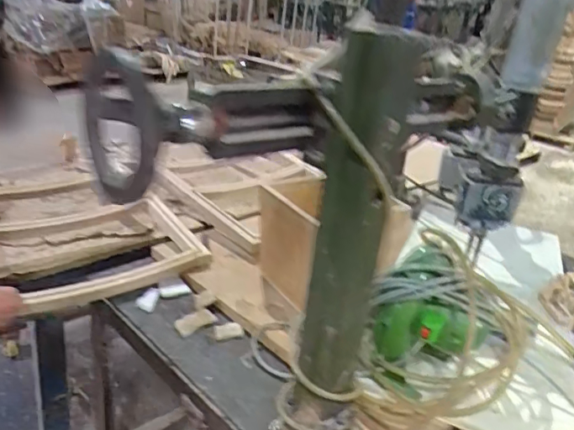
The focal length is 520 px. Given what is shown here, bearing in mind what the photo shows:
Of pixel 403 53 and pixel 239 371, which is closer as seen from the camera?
pixel 403 53

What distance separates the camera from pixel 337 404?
840 millimetres

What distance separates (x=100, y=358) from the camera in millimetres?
1328

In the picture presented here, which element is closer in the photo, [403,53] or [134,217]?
[403,53]

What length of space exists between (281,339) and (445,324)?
1.146ft

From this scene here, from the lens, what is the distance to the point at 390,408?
86.5 cm

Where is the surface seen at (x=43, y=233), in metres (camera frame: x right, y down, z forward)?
(-0.629, 0.049, 1.344)

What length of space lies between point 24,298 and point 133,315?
0.217 meters

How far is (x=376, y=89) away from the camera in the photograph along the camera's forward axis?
2.002ft

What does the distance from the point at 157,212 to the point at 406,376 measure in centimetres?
88.9

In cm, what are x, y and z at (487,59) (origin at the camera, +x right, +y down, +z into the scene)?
(41.7, -32.5, 108.6)

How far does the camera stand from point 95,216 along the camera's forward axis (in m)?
1.364

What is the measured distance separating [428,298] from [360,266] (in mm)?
170

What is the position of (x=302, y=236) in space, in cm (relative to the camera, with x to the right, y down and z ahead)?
(3.1, 4.4, 106.7)

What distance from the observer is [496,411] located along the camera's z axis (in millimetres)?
896

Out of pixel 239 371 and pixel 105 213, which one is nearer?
pixel 239 371

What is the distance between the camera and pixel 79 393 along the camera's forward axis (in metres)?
1.538

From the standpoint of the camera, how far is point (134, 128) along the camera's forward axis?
0.594 m

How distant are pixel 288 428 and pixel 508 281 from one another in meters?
0.801

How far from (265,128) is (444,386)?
1.809ft

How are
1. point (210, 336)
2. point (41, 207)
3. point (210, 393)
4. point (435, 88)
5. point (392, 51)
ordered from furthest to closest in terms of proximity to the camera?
point (41, 207) > point (210, 336) > point (210, 393) > point (435, 88) > point (392, 51)

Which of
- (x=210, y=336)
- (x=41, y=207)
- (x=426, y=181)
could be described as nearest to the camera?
(x=210, y=336)

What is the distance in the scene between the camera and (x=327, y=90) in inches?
26.53
